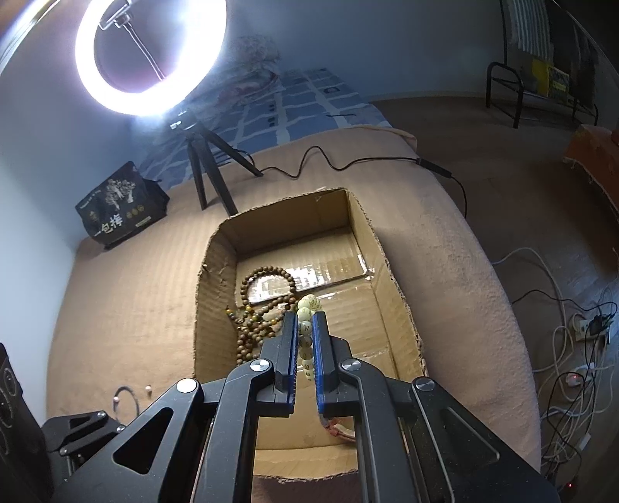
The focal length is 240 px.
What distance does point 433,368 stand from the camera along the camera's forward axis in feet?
0.593

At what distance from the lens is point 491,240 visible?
0.561 meters

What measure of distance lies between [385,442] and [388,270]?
15.3 cm

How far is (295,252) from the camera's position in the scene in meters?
0.292

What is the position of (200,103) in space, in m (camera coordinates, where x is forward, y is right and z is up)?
(0.834, -0.469, 0.696)

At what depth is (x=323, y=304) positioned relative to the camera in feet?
0.804

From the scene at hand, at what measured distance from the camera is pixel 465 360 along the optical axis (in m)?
0.175

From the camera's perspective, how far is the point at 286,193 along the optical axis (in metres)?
0.381

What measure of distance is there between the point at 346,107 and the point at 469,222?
51.6cm

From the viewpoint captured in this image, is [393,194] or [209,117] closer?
[393,194]

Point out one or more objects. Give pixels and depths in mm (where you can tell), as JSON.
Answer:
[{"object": "pale green bead bracelet", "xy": [305, 326]}, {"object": "box", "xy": [211, 271], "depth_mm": 249}]

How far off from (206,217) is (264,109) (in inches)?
23.19

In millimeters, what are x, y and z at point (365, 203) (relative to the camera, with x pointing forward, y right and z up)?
(324, 87, 76)

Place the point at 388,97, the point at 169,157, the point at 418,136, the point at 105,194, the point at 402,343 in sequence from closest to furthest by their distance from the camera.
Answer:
the point at 402,343 → the point at 105,194 → the point at 169,157 → the point at 418,136 → the point at 388,97

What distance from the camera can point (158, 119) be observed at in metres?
0.819

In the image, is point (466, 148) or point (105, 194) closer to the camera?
point (105, 194)

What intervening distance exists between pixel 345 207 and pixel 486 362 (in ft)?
0.764

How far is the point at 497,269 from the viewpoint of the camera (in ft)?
1.662
